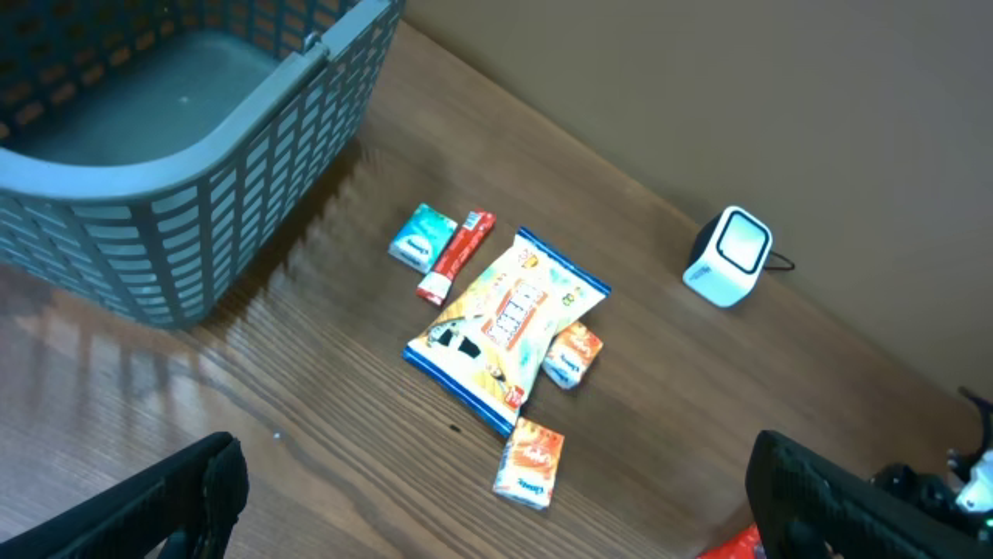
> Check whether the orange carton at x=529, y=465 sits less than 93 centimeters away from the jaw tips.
Yes.
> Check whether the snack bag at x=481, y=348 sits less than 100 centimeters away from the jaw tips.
Yes.
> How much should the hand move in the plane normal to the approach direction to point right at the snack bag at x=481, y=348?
1.6 centimeters to the left, then 22.9 centimeters down.
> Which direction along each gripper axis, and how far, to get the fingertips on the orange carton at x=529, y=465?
3.3 centimeters to the right, then 30.7 centimeters down, then 29.2 centimeters forward.
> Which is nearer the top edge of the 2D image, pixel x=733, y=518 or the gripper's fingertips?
The gripper's fingertips.
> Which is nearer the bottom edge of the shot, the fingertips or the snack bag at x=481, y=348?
The fingertips.
